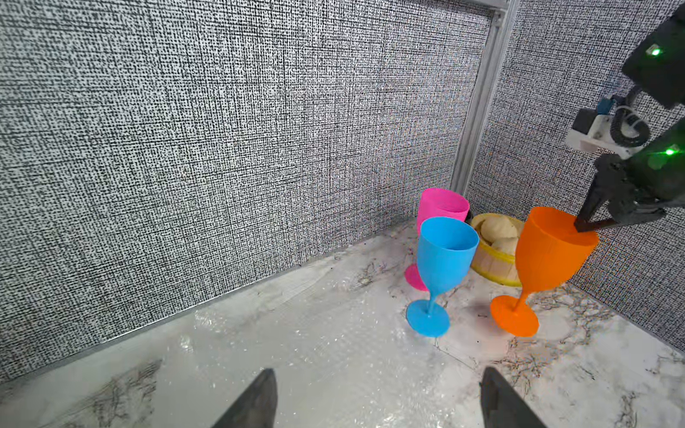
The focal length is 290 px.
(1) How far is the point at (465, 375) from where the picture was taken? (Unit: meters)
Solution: It's about 0.397m away.
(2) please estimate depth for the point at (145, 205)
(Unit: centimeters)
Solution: Its depth is about 43.2cm.
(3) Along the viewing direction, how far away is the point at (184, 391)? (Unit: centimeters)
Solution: About 38.1cm from the camera.
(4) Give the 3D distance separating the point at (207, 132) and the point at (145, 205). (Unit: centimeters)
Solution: I get 12.5cm.
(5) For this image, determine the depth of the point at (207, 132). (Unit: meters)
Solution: I'd estimate 0.433m.
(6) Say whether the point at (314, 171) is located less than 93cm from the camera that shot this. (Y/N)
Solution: Y
